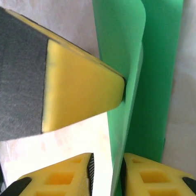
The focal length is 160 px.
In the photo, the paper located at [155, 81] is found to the right of the gripper.
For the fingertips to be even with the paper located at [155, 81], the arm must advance 0.01 m.
